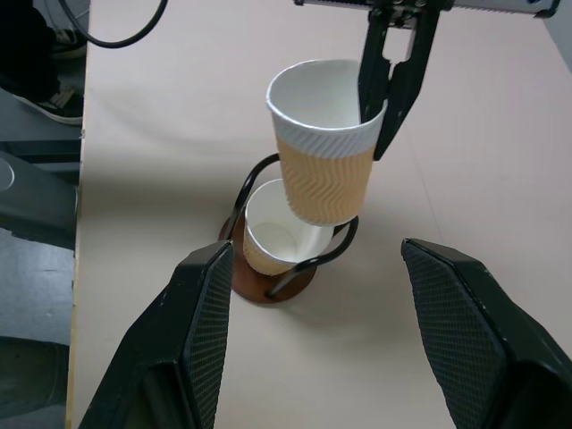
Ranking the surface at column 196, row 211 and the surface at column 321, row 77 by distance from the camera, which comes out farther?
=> surface at column 196, row 211
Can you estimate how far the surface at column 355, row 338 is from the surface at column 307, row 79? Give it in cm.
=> 25.4
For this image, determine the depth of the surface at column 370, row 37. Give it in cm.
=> 18.2
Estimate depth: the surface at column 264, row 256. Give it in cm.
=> 27.4
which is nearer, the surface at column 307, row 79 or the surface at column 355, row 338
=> surface at column 307, row 79
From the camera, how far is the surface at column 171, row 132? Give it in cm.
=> 39.5
